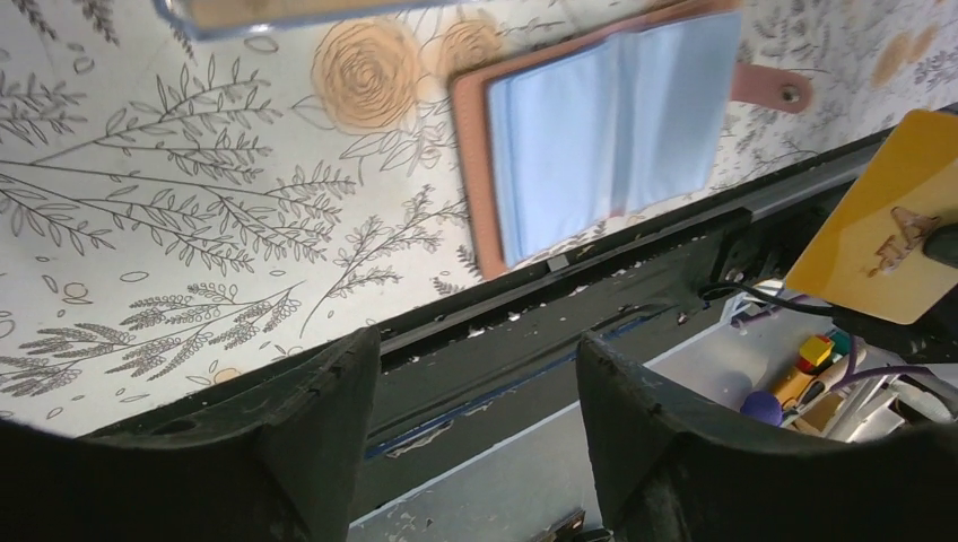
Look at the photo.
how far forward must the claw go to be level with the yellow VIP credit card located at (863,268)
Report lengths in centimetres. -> 5.2 centimetres
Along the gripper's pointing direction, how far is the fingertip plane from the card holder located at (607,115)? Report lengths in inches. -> 4.8 inches
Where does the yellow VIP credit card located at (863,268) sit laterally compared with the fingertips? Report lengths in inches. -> 6.5 inches to the right
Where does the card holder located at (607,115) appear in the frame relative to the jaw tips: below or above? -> above
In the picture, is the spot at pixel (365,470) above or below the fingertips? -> below
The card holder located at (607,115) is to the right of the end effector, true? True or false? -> true
